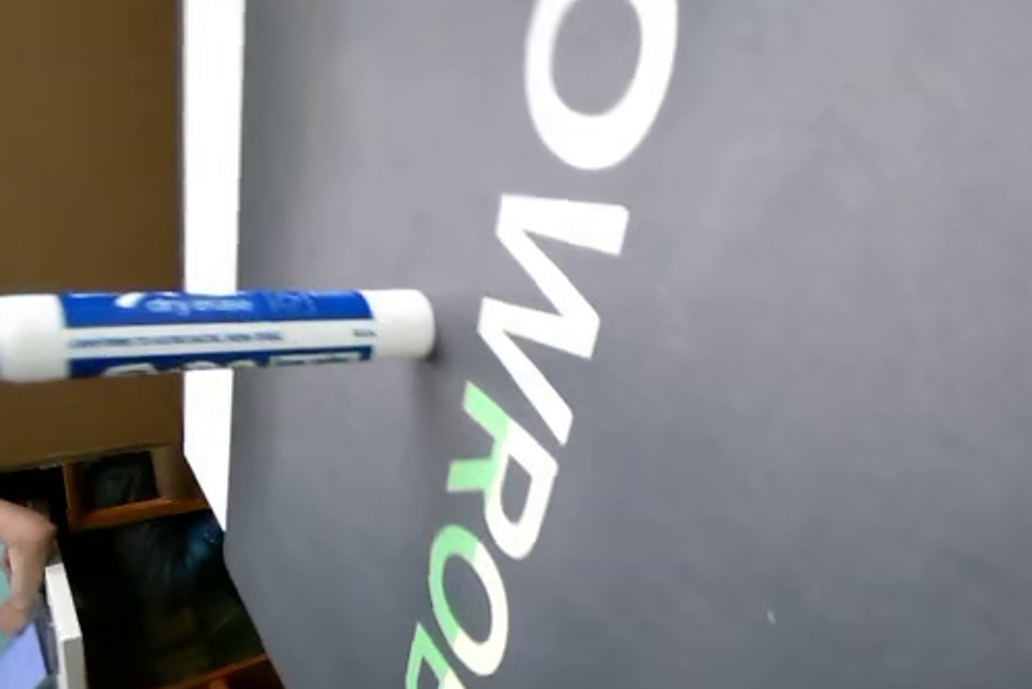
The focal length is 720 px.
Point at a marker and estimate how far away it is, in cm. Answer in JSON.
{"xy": [75, 336], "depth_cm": 14.0}
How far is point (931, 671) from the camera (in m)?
0.100
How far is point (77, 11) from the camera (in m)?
0.364
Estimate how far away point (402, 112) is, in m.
0.188
